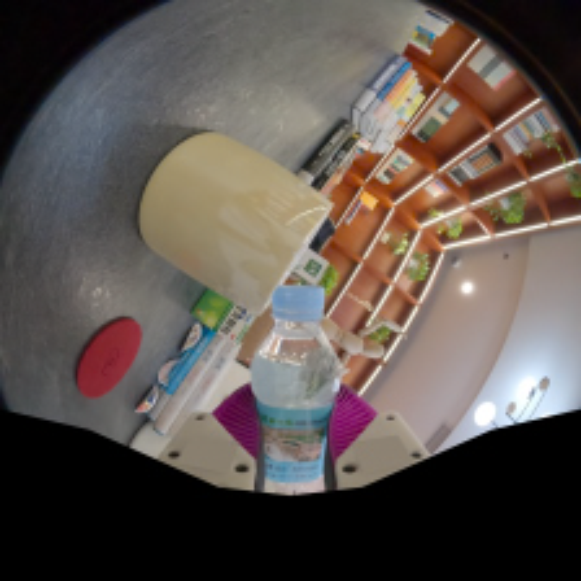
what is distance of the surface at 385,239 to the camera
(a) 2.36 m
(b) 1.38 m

(a) 2.36 m

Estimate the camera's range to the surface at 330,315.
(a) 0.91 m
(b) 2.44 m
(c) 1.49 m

(b) 2.44 m

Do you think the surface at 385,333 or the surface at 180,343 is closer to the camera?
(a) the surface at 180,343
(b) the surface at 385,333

(a) the surface at 180,343

